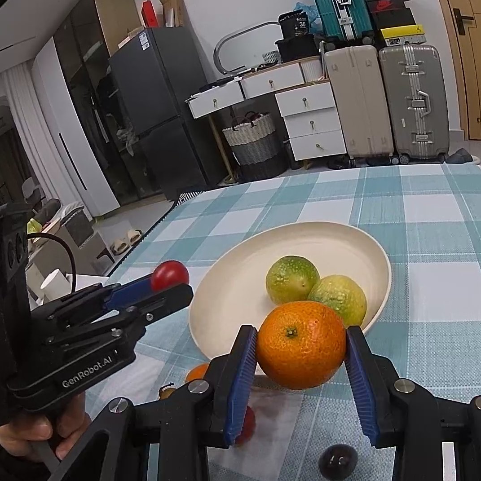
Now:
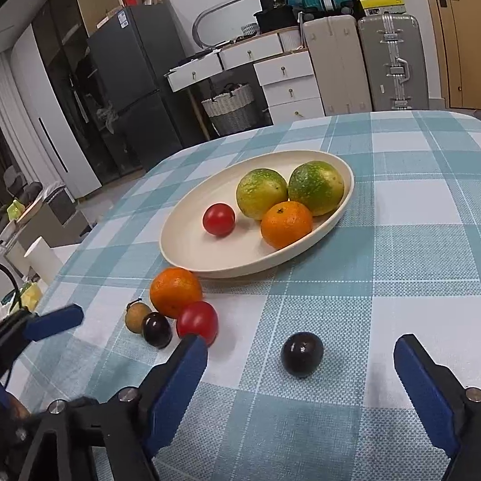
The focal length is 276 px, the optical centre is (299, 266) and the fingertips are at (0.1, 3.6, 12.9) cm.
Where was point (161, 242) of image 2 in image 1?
[191, 323]
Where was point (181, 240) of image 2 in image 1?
[209, 319]
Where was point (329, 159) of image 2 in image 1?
[361, 241]
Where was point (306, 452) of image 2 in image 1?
out of view
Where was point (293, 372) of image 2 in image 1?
[330, 478]
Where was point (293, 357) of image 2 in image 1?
[331, 467]
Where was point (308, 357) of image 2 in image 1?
[344, 467]
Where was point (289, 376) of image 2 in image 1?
[324, 479]
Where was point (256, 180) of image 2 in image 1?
[284, 273]
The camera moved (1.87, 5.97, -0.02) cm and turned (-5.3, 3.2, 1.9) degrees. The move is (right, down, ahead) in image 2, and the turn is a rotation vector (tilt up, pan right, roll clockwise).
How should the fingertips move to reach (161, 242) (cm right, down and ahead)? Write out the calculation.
In image 1: (191, 323)
Lens distortion: too large to triangulate
Estimated depth ≈ 24.9 cm
Right of the camera ≈ -13.7 cm
Down from the camera ≈ -2.4 cm
From the fingertips = (right, down, depth) − fingertips = (-13.7, -2.4, 24.9) − (0.1, 3.6, 12.9) = (-13.8, -6.0, 12.0) cm
Between the fingers? no
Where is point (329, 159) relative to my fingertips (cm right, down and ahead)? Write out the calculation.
In image 1: (361, 241)
Lens distortion: too large to triangulate
Estimated depth ≈ 28.7 cm
Right of the camera ≈ 3.3 cm
Down from the camera ≈ -11.8 cm
From the fingertips = (right, down, depth) − fingertips = (3.3, -11.8, 28.7) − (0.1, 3.6, 12.9) = (3.2, -15.4, 15.8) cm
Between the fingers? no
